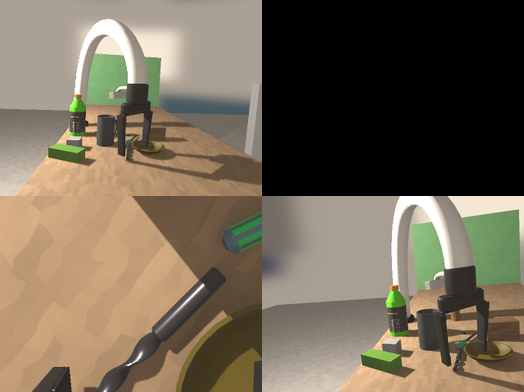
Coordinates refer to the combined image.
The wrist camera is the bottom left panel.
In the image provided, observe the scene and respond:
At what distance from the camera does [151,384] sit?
18.9 centimetres

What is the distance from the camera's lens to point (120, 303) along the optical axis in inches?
7.14

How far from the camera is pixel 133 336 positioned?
0.605 ft

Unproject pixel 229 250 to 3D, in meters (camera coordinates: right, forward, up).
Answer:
(0.054, 0.163, 0.024)

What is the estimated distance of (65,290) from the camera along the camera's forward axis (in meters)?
0.182

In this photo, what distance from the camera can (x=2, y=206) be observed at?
0.575 feet

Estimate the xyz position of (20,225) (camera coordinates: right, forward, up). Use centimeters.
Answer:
(-6.1, 17.6, 3.8)

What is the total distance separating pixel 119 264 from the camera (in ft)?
0.582

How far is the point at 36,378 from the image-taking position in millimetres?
192

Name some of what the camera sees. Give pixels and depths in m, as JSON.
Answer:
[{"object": "bowl", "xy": [227, 389], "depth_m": 0.183}]

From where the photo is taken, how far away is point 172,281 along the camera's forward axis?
0.583 ft
